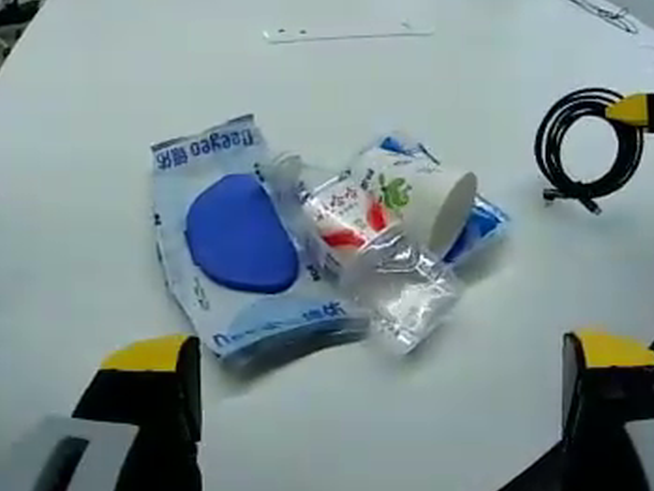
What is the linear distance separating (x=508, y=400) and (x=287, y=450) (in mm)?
146

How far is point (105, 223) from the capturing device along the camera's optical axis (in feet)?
0.963

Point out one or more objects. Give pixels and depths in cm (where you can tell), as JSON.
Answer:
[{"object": "white table", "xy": [109, 77], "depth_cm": 42.2}, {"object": "blue packet", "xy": [233, 238], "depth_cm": 28.8}, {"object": "coiled black cable", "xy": [583, 137]}]

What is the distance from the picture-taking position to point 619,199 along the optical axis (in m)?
0.373

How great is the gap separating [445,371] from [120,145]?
0.350m

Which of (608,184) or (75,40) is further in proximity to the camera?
(75,40)

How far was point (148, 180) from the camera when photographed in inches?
12.88

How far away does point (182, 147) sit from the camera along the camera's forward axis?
324 millimetres

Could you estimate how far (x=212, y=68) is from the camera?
45.2 cm

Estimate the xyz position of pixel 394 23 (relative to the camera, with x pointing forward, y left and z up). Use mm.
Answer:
(606, -112, 385)

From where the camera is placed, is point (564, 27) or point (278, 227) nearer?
point (278, 227)

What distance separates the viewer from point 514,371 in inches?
9.80

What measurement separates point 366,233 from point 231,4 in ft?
1.888

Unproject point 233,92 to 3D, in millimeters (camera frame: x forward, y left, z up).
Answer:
(422, 112, 170)

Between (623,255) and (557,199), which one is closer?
(623,255)

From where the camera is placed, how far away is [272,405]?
0.229m

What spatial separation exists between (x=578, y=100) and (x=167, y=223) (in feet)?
1.245

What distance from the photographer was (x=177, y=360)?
97 mm
